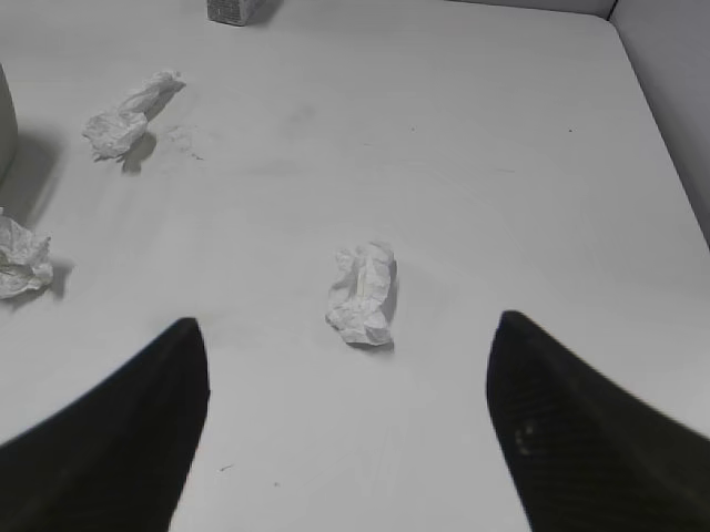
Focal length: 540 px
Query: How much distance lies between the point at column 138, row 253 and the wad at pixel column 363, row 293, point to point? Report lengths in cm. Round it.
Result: 16 centimeters
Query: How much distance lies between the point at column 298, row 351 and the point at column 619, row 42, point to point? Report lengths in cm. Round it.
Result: 49 centimeters
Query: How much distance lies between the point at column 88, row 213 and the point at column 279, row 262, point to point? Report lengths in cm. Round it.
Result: 15 centimeters
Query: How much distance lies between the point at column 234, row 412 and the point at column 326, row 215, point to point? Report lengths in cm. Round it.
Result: 16 centimeters
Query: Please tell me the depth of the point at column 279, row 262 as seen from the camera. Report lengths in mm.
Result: 391 millimeters
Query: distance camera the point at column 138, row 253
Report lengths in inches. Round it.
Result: 15 inches
